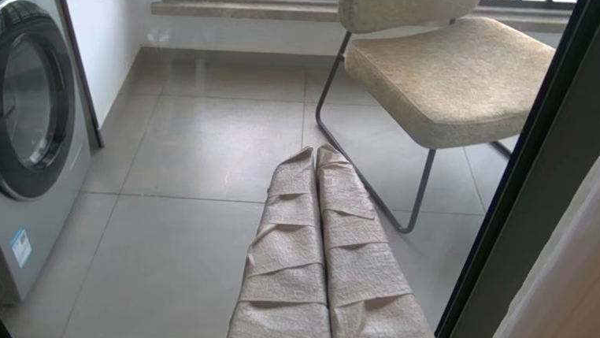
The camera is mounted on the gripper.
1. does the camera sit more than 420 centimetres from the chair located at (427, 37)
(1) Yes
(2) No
(2)
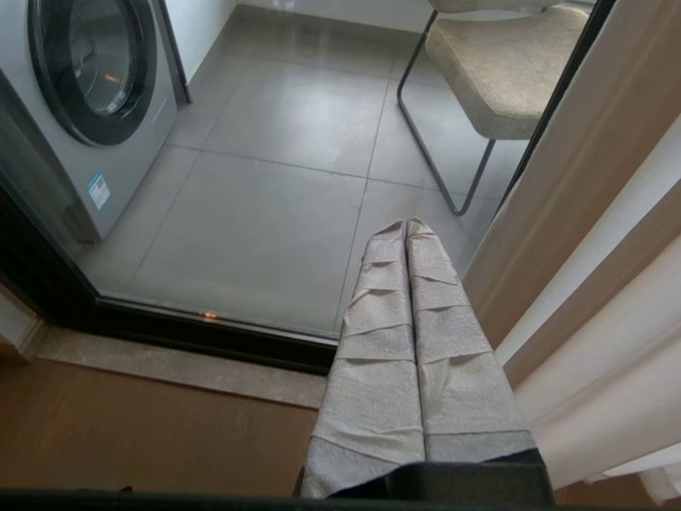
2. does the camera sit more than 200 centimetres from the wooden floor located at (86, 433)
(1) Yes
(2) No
(2)
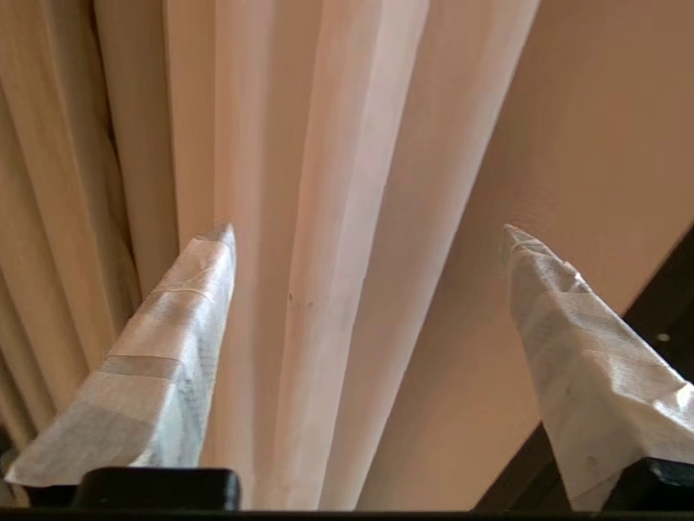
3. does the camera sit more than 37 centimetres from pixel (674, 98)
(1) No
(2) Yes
(1)
